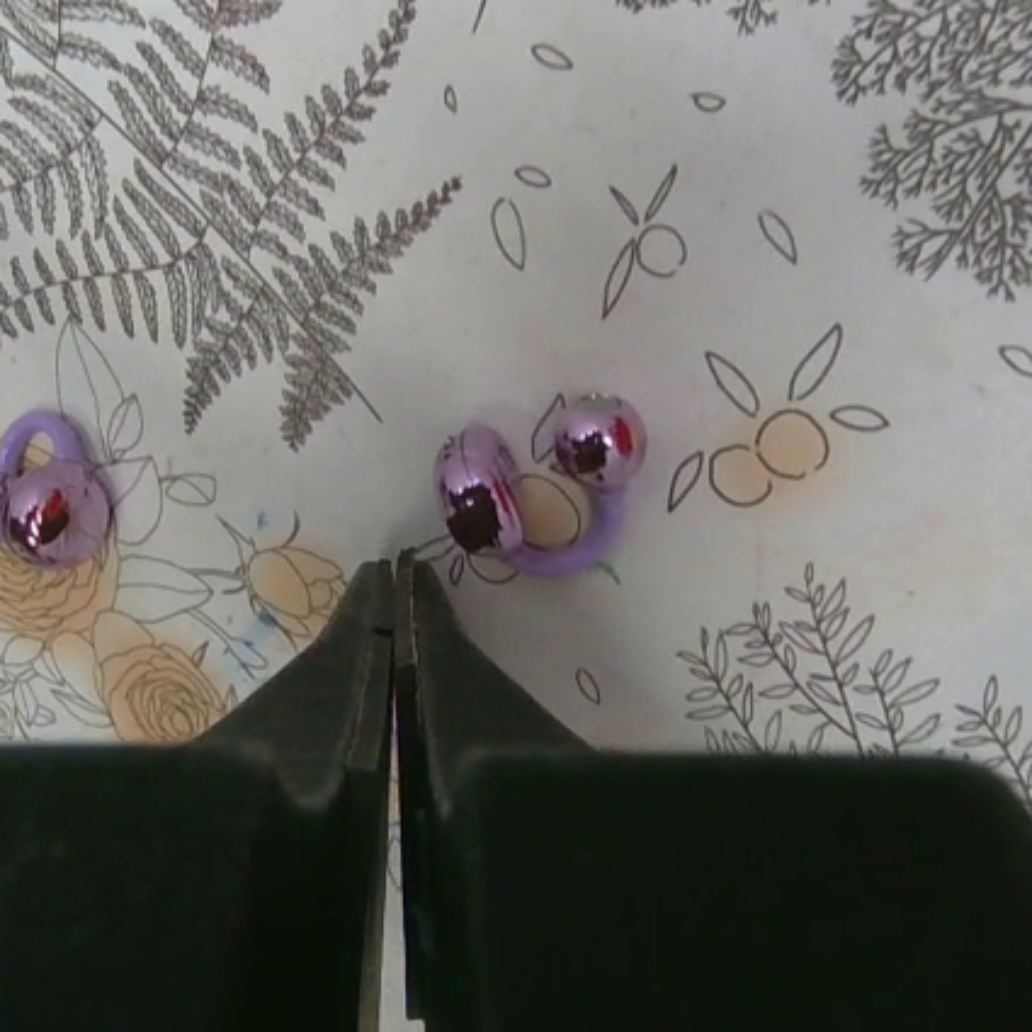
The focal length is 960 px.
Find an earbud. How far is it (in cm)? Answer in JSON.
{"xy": [52, 511], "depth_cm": 15.8}
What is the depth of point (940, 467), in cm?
12.3
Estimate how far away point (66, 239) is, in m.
0.16
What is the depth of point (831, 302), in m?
0.12
